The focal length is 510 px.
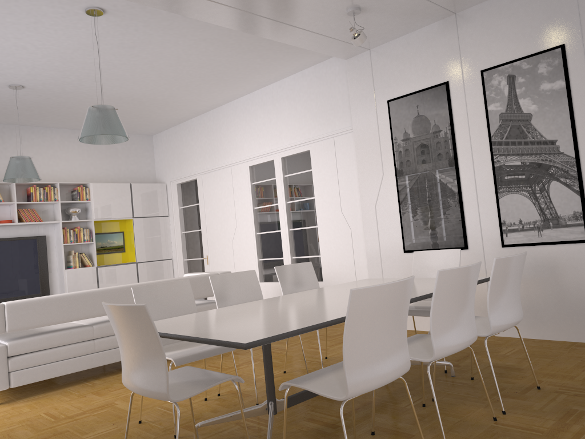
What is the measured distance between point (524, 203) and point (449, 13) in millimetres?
2102

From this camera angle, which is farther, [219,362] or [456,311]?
[219,362]

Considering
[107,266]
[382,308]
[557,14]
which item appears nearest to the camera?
[382,308]

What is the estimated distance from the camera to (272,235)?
25.4ft

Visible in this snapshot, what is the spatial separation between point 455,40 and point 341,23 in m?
1.20

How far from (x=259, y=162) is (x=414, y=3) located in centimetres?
361

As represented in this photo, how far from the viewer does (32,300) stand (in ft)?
14.8

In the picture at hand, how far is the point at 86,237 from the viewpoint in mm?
8745

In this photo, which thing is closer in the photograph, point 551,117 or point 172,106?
point 551,117

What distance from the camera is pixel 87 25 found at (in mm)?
5115

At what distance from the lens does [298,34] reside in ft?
17.8

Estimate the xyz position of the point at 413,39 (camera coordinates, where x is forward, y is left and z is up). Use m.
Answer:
(5.64, -1.35, 1.88)

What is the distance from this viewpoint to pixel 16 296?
26.4 feet

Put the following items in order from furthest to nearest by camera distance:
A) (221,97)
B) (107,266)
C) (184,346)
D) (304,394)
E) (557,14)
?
(107,266)
(221,97)
(557,14)
(184,346)
(304,394)

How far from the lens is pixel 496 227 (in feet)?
16.5

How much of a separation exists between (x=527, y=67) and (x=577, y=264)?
1860mm

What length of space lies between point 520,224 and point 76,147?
24.7 feet

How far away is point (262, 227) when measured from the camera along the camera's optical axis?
26.0ft

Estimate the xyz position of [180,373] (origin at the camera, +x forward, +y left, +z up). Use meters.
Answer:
(2.81, 0.62, -0.91)

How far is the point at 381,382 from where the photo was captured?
2.26 m

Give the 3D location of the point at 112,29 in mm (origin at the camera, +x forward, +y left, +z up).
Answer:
(5258, 1871, 1862)

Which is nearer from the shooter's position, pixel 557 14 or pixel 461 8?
pixel 557 14

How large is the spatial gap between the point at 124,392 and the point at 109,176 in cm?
597
